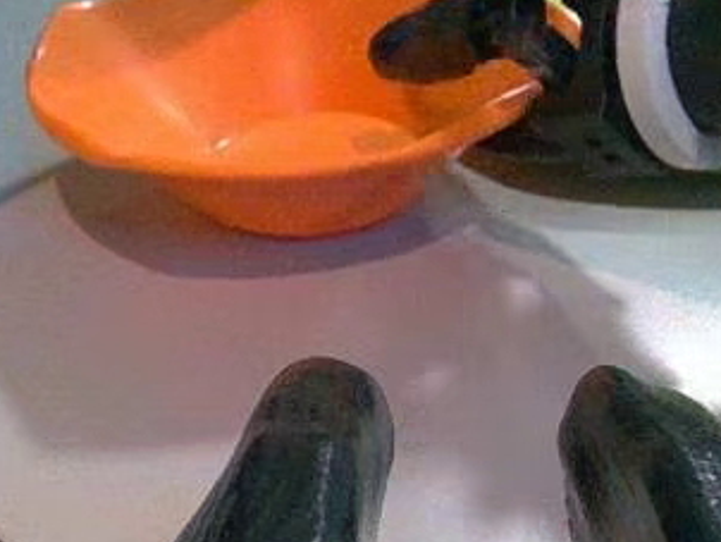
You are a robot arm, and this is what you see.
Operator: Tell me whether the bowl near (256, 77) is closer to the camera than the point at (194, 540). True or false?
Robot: False.
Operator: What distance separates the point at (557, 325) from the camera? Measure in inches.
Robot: 11.9in.
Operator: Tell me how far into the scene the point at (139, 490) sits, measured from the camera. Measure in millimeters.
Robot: 258mm.
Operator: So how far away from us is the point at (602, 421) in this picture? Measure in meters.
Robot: 0.086m.
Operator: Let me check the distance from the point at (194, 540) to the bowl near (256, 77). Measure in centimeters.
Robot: 34.6cm.
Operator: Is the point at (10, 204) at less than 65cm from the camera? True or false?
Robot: True.
